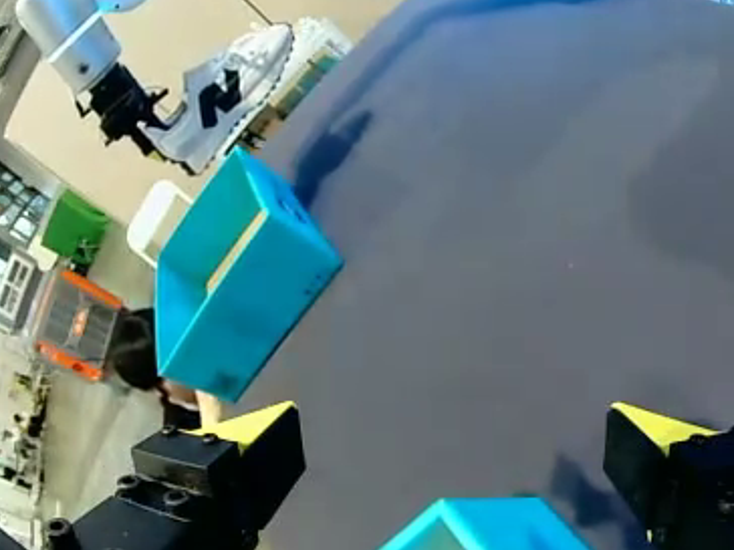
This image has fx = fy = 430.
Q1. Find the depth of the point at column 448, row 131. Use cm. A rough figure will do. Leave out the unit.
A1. 60

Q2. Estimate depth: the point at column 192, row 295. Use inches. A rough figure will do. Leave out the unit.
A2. 34

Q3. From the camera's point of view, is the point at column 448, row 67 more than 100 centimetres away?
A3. No

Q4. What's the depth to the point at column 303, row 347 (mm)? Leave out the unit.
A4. 597

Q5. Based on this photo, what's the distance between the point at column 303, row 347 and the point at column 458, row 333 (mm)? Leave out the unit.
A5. 252

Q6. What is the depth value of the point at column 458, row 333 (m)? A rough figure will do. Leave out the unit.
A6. 0.43

